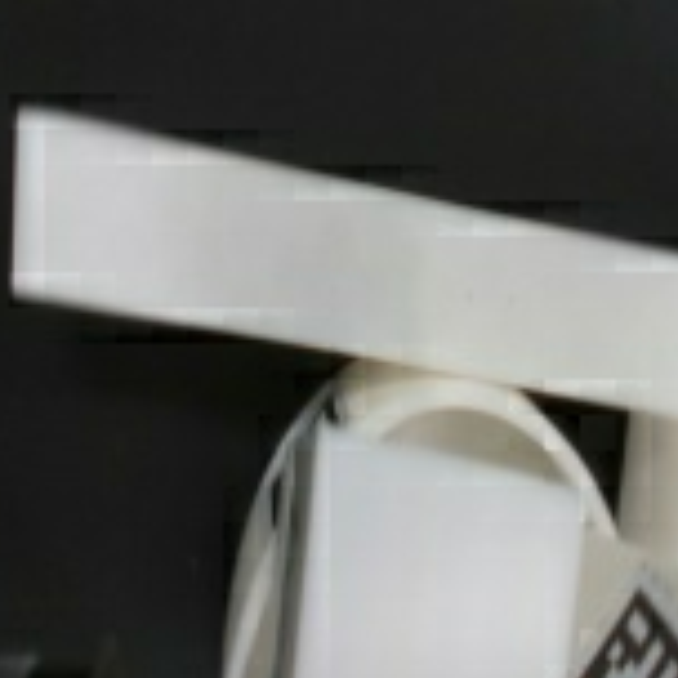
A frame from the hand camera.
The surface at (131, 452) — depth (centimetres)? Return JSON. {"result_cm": 17.9}
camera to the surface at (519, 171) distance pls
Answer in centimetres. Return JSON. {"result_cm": 18.5}
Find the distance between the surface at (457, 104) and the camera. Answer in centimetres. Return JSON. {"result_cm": 18.2}
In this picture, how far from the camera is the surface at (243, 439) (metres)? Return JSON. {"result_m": 0.182}
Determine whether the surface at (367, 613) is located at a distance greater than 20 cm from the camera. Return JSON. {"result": false}
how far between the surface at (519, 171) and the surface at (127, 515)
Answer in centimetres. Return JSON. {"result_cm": 11.3}
